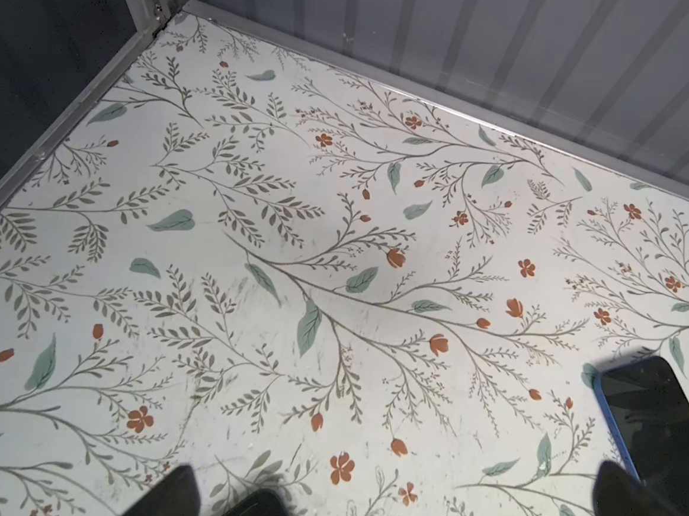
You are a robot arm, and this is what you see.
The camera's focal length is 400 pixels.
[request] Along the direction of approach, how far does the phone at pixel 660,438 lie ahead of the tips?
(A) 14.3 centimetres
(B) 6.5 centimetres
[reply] A
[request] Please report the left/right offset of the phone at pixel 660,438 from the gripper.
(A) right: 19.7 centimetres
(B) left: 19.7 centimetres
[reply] A
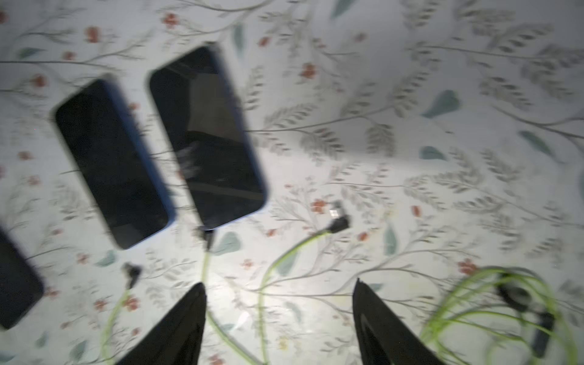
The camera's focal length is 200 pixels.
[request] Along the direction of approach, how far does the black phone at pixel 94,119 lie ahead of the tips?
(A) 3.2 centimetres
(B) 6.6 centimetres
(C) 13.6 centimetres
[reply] C
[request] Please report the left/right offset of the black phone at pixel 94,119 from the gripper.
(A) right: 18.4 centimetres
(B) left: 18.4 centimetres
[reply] B
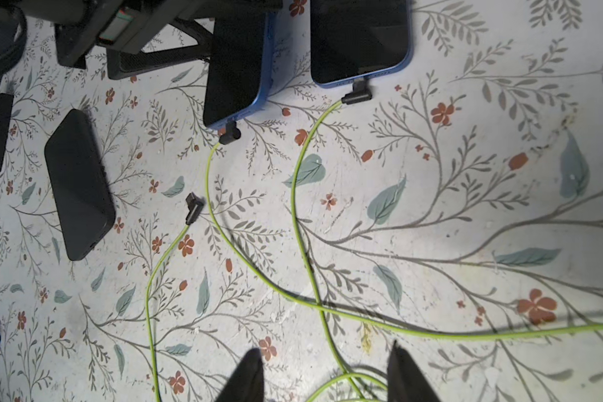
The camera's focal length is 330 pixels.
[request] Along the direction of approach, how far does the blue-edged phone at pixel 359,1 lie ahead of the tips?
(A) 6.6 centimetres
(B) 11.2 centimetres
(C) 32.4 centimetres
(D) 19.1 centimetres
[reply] D
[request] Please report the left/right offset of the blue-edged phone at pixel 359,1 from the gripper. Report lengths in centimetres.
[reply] Right: 1.8 centimetres.
